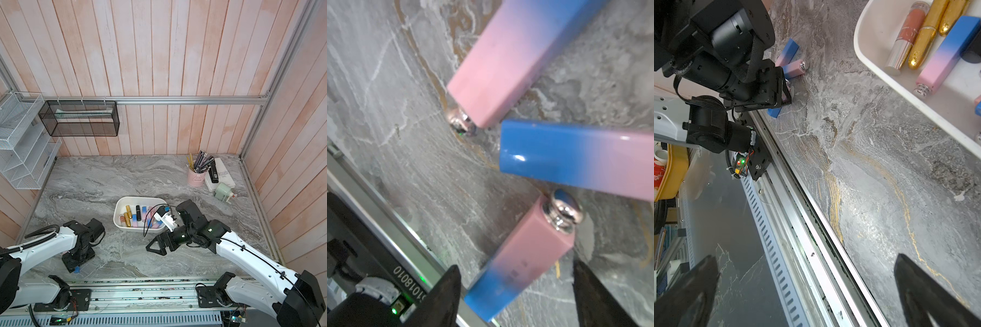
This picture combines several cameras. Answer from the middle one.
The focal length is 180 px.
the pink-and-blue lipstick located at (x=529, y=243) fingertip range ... 29 mm
